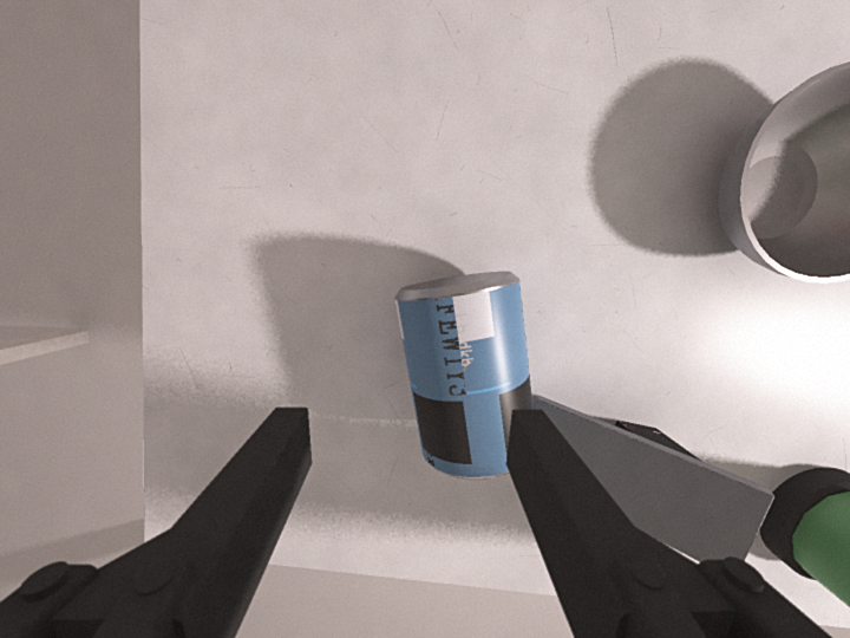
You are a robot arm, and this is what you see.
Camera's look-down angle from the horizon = 80 degrees
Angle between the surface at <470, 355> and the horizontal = 2 degrees
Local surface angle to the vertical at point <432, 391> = 51 degrees
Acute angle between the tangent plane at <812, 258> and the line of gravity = 32 degrees
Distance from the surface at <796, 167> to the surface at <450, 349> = 26.7 centimetres
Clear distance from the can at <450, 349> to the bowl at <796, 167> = 12.9 centimetres
